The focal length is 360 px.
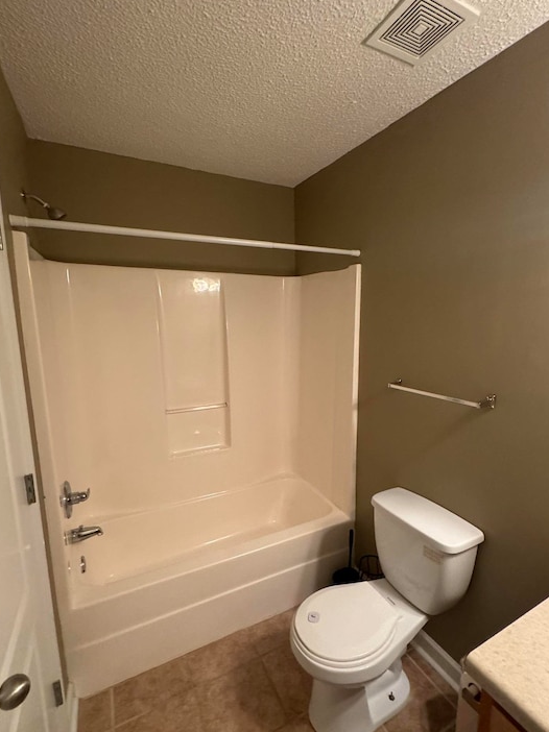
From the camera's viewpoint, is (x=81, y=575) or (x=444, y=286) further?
(x=81, y=575)

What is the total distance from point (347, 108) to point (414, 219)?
0.52m

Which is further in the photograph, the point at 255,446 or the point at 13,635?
the point at 255,446

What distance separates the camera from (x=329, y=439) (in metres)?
2.19

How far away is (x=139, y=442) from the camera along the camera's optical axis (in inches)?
86.3

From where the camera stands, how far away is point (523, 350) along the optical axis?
3.77ft

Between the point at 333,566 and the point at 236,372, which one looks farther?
the point at 236,372

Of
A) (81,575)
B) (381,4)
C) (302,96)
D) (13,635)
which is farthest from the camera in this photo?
(81,575)

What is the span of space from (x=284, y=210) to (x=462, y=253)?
1431 mm

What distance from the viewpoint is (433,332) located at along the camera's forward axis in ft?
4.84

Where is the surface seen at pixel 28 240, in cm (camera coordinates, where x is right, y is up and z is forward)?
(-93, 48, 145)

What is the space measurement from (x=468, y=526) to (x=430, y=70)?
1.65m

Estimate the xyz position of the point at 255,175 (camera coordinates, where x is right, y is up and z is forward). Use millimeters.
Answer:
(-110, 1158, 2251)

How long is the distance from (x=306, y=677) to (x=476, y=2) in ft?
8.05

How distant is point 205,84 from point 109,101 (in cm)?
42

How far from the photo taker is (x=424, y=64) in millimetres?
1223

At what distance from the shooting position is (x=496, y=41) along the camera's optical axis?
1.12m

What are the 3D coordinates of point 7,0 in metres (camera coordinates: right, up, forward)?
(-0.69, 0.96, 1.02)

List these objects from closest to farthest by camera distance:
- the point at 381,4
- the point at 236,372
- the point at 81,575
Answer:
the point at 381,4 < the point at 81,575 < the point at 236,372

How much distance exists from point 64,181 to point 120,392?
3.68ft

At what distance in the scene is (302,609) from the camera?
1387 millimetres

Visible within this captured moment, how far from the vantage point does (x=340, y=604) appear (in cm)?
140

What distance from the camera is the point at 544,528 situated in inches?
43.7
